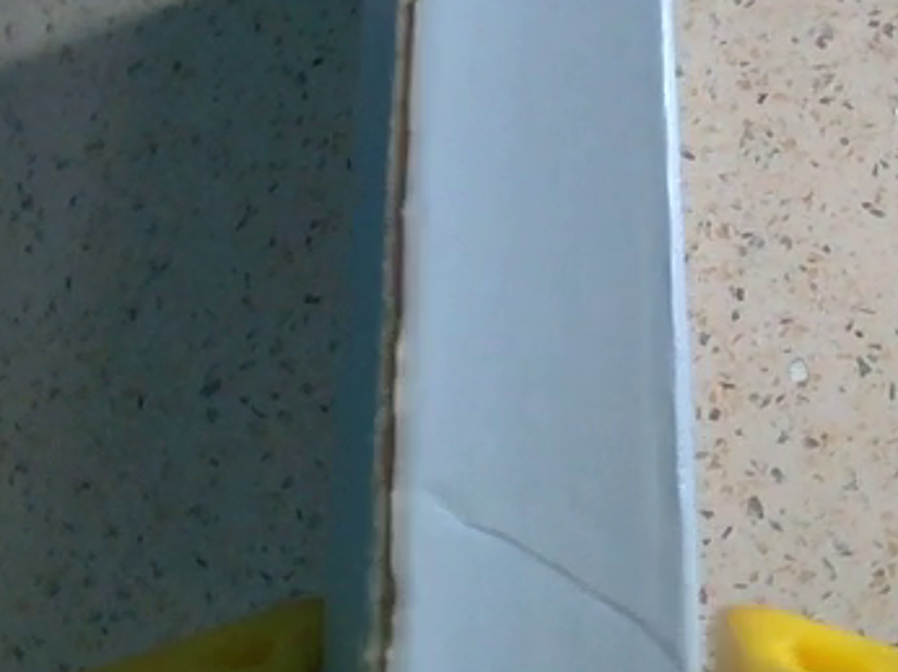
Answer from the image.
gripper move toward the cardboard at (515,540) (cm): 0.1 to the left, 2.5 up, 1.2 back
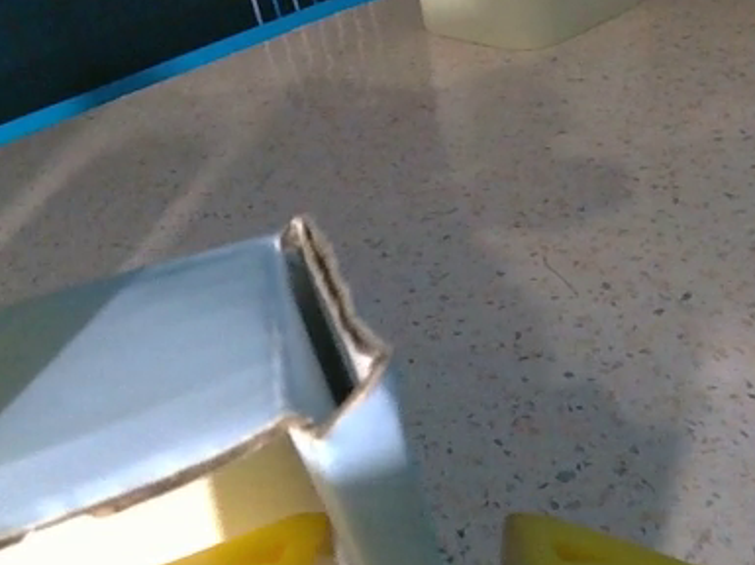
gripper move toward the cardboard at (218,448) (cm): 1.5 to the left, 3.6 up, 2.4 back
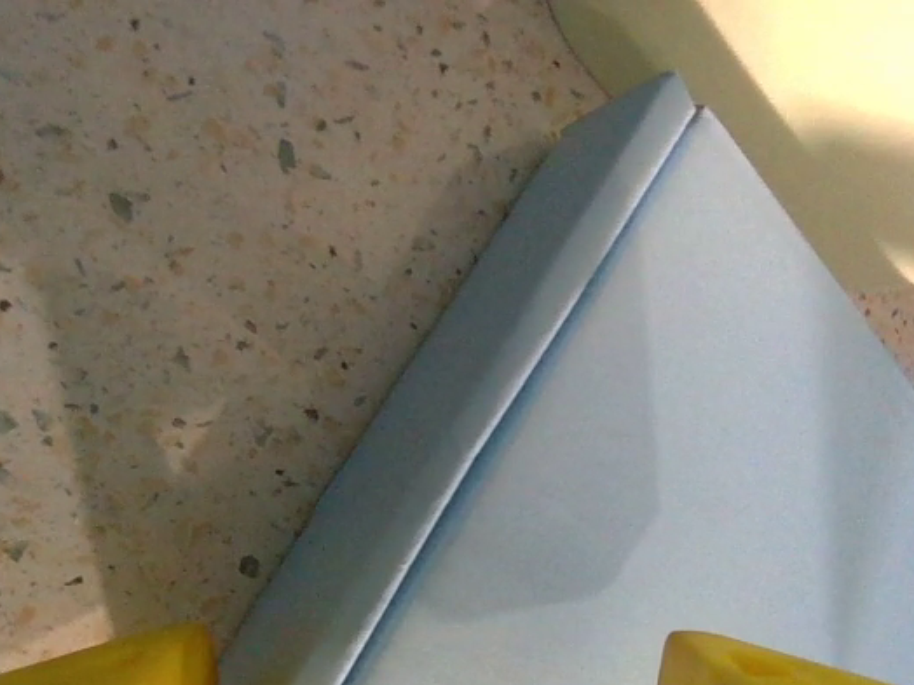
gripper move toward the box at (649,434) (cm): 3.3 to the right, 2.2 up, 2.7 forward
